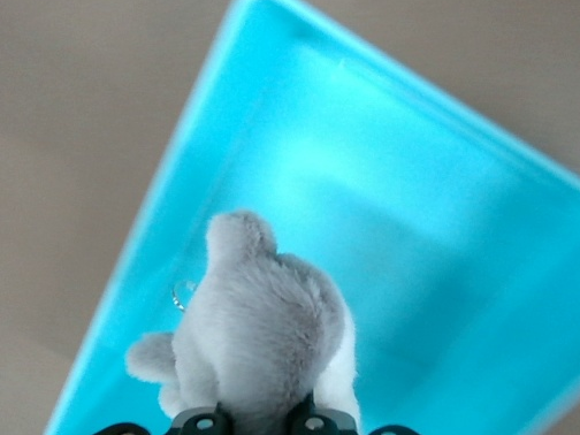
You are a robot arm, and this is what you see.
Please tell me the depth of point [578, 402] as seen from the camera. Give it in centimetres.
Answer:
34.0 centimetres.
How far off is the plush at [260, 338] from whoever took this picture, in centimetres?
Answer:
13.1 centimetres.
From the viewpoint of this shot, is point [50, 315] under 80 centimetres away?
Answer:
Yes.
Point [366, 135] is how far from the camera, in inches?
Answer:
11.6 inches.
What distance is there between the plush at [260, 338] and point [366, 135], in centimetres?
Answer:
19.7 centimetres.
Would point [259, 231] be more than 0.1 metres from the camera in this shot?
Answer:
Yes.
